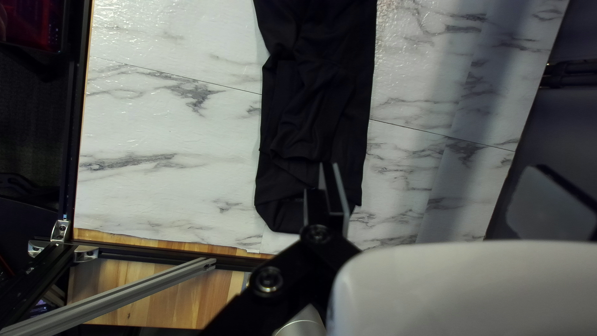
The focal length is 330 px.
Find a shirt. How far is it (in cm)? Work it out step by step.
Location: (323, 106)
Edges: (261, 116), (369, 116)
Span in pixels = 369 - 261 = 108 px
Physical span: about 18.5 cm
Depth = focal length * physical span / span in pixels = 330 * 18.5 / 108 = 56.5 cm
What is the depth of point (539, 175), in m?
0.134
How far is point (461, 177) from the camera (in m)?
0.640
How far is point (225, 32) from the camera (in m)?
0.501
